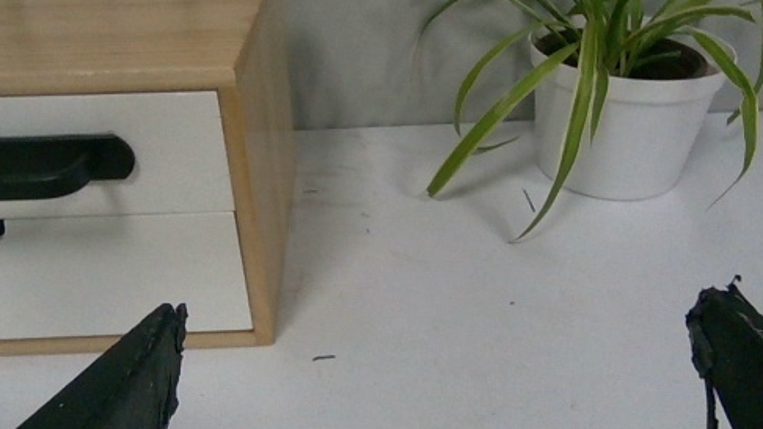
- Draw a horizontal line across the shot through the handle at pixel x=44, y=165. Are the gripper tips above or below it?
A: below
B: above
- A: below
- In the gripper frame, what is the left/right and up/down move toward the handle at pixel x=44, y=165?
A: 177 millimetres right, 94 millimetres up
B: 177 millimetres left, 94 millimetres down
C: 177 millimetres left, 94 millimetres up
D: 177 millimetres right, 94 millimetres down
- B: 177 millimetres left, 94 millimetres down
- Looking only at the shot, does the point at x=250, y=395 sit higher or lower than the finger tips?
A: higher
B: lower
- B: lower
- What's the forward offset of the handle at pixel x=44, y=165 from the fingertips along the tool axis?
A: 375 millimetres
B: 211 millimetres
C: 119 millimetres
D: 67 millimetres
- B: 211 millimetres
